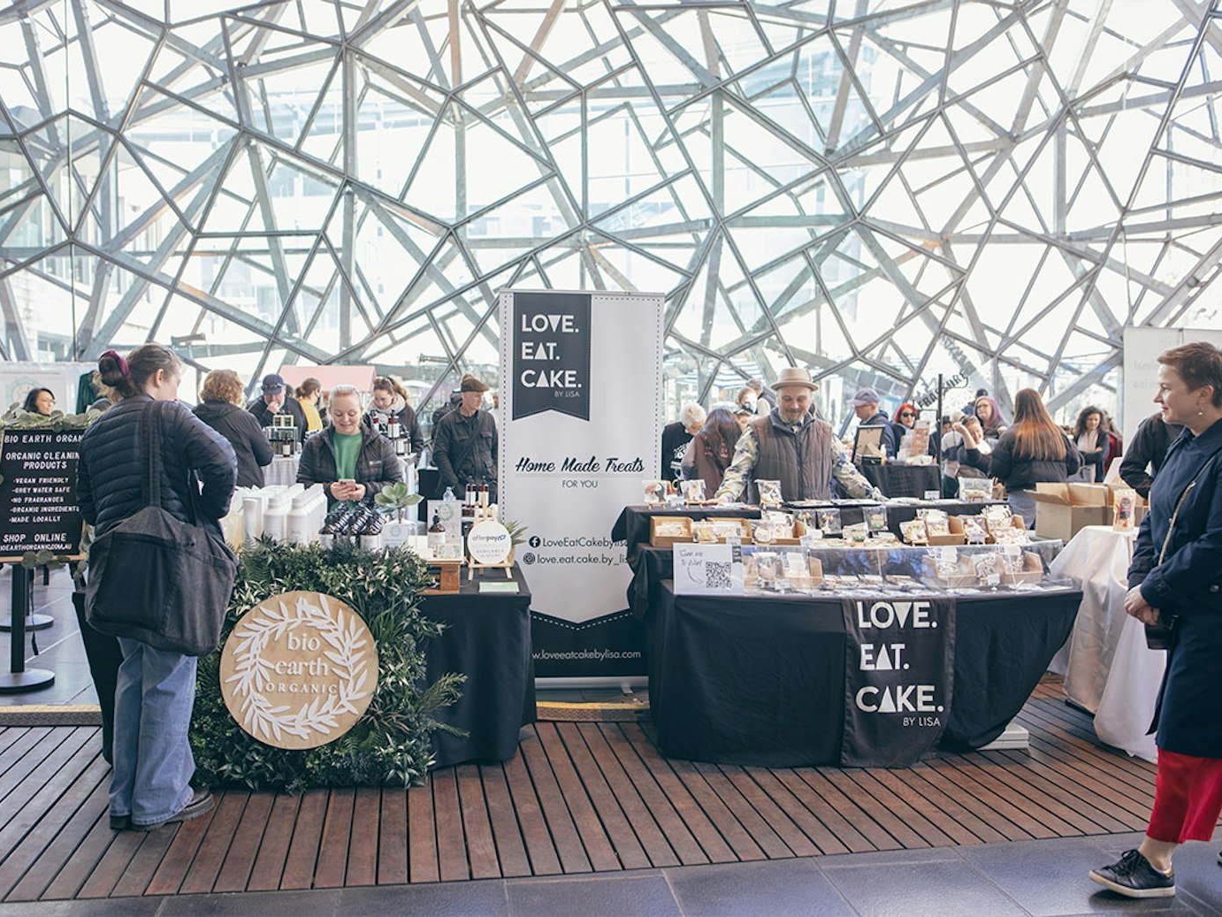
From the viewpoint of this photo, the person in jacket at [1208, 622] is 4213 millimetres away.
